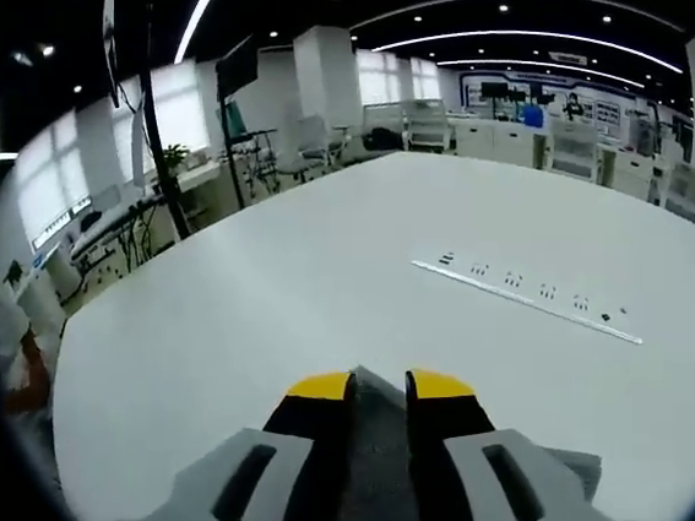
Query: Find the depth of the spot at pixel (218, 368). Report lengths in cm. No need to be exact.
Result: Approximately 21 centimeters.
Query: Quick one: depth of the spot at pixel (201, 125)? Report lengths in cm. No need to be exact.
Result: Approximately 345 centimeters.
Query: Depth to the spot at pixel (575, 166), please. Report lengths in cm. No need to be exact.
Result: Approximately 146 centimeters.
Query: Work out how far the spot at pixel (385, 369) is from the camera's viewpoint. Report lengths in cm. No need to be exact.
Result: Approximately 19 centimeters.
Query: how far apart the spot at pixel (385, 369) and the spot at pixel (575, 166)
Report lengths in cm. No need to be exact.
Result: Approximately 245 centimeters.
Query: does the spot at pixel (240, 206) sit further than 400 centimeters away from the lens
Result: No.
